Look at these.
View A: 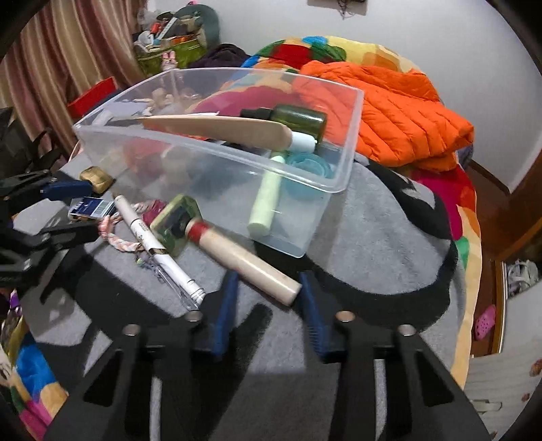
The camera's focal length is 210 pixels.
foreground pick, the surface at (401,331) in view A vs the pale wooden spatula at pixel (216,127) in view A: The surface at (401,331) in view A
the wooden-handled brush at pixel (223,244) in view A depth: 12.9 centimeters
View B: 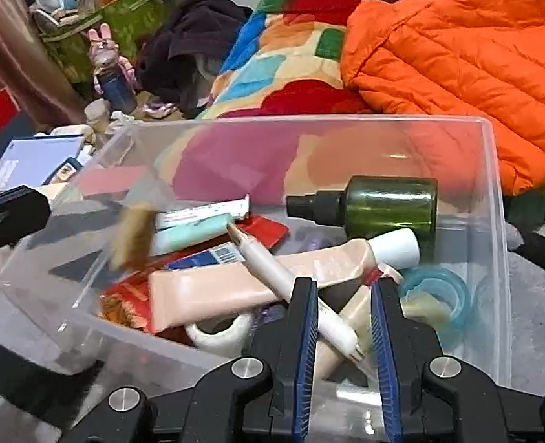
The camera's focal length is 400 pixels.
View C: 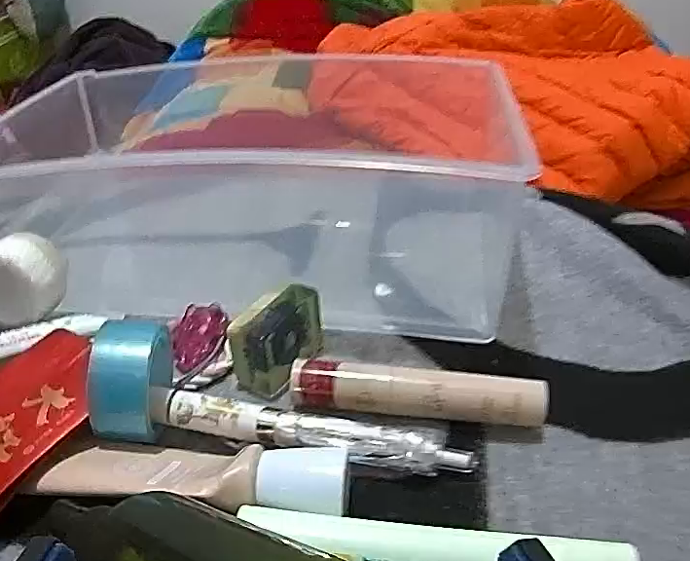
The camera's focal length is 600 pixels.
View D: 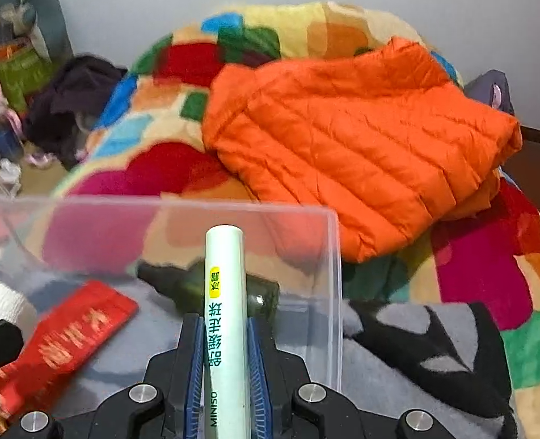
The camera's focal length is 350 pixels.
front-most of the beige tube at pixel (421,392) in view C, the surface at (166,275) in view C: The beige tube at pixel (421,392) in view C
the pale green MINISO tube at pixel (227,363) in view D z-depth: 11.1 centimeters
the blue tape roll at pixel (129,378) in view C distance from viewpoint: 16.5 centimeters
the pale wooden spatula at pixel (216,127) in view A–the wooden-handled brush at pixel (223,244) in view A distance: 8.5 centimeters
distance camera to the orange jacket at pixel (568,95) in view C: 52.4 centimeters
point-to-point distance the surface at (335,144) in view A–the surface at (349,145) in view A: 13.8 centimeters
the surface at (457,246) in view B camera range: 22.4 centimeters
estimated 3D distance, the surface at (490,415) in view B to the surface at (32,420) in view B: 26.7 centimeters
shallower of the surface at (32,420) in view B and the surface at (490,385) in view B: The surface at (490,385) in view B
